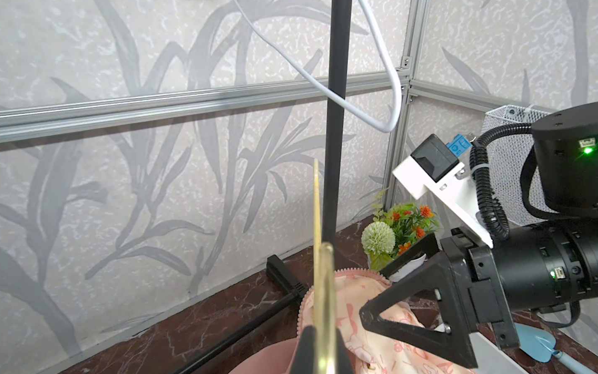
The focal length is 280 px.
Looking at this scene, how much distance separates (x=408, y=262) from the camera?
0.281m

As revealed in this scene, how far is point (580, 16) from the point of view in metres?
0.428

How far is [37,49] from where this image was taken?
1.236ft

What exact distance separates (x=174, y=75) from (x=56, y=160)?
0.196 metres

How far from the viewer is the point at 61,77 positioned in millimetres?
398

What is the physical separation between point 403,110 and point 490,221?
0.624 meters

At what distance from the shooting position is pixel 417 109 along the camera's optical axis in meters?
0.736

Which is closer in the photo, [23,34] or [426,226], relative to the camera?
[23,34]

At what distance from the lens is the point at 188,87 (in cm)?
48.2

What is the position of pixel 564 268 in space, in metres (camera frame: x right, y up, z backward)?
(0.181, -0.052, -0.174)

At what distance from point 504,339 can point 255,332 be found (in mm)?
470

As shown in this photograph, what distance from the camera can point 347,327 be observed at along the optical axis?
23.9 centimetres

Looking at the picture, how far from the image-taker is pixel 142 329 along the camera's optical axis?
1.868 feet

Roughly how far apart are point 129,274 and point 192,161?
0.227 metres

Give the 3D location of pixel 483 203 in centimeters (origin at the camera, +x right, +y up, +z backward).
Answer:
(13.7, -1.1, -19.5)

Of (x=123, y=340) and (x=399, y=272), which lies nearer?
(x=399, y=272)

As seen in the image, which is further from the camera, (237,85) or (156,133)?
(237,85)
